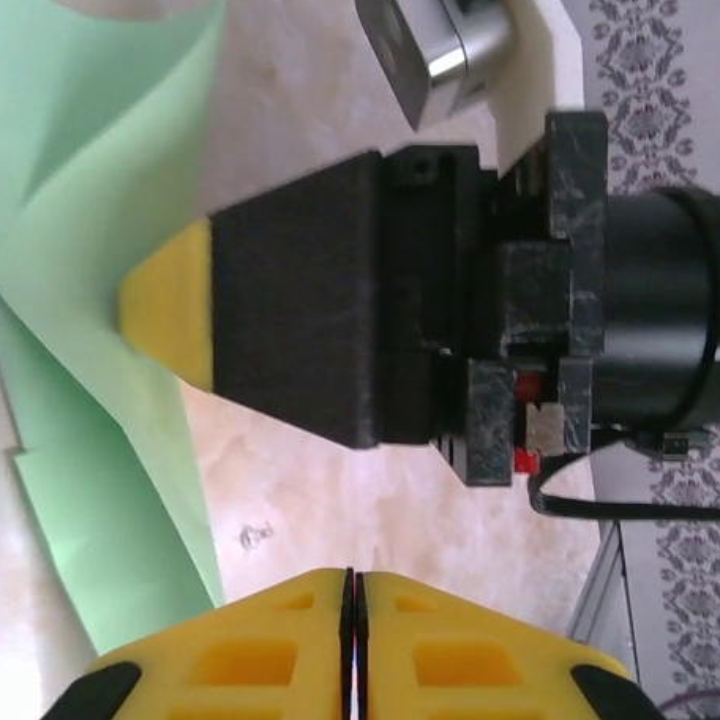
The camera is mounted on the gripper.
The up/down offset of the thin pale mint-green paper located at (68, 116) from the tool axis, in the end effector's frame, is 6.3 cm up.
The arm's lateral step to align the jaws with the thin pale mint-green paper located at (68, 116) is 6.9 cm left.
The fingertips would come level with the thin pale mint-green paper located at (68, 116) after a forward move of 8.9 cm.
